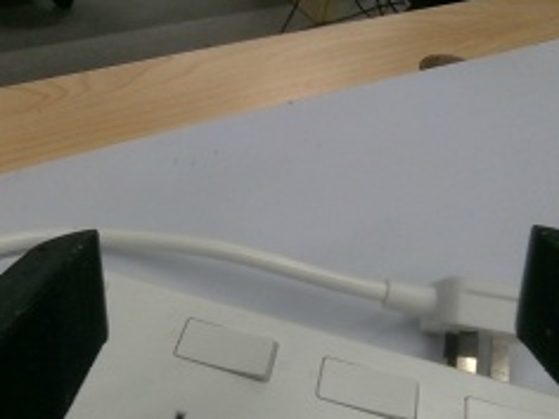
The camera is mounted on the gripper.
(1) Judging by the image, how wide do you think the square white push button seen at 216,346 is?
Solution: 1.1 centimetres
(2) How long is the square white push button seen at 216,346, as best you can tell?
Solution: 2.8 centimetres
(3) How far away does the white plastic power strip seen at 242,410 sit from the point where this was shot?
Solution: 14.6 centimetres
